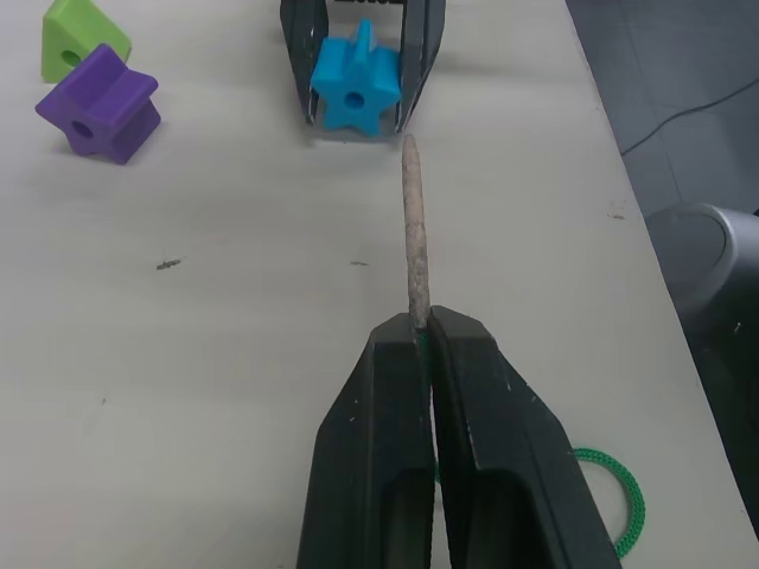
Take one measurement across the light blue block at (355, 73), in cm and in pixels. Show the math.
Real span ≈ 3.4 cm
Endpoints: (355, 32), (355, 127)
Span in the image = 127 - 32 = 95 px
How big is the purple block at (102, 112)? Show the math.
Real span ≈ 3.6 cm
Endpoints: (70, 145), (141, 74)
Span in the image = √((141 - 70)² + (145 - 74)²) = 100 px
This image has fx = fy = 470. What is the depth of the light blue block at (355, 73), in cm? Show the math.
Distance from the camera = focal length × real span / span in the image = 470 × 3.4 / 95 = 16.8 cm
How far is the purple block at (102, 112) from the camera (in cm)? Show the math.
Distance from the camera = focal length × real span / span in the image = 470 × 3.6 / 100 = 16.9 cm
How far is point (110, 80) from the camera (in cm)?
16.1
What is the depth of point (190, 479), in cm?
11.5
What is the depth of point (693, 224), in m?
0.32
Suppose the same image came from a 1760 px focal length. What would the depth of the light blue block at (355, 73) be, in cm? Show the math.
Distance from the camera = focal length × real span / span in the image = 1760 × 3.4 / 95 = 63.0 cm
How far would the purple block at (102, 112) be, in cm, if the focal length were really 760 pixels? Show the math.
Distance from the camera = focal length × real span / span in the image = 760 × 3.6 / 100 = 27.4 cm
